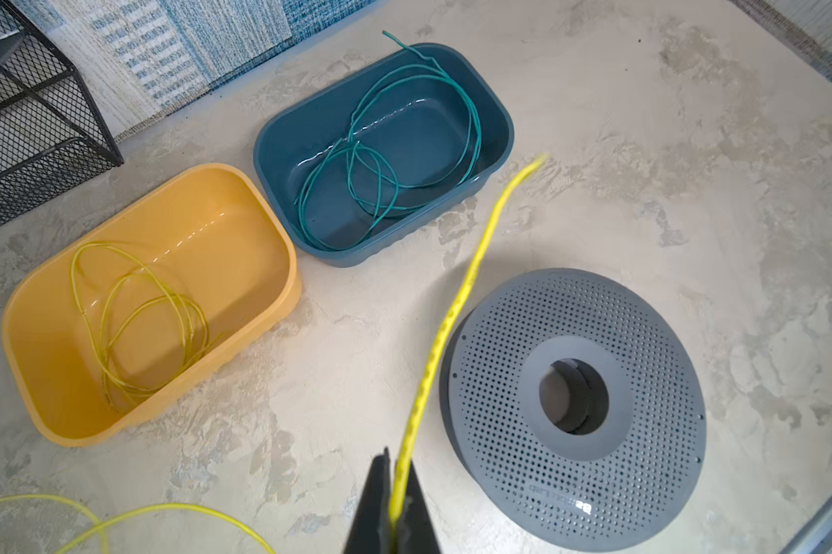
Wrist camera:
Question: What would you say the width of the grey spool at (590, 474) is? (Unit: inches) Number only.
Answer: 7.7

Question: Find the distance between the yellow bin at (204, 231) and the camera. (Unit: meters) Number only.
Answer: 0.371

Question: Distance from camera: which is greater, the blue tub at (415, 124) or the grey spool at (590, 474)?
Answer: blue tub

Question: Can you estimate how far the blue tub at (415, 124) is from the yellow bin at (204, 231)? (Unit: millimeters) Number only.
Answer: 271

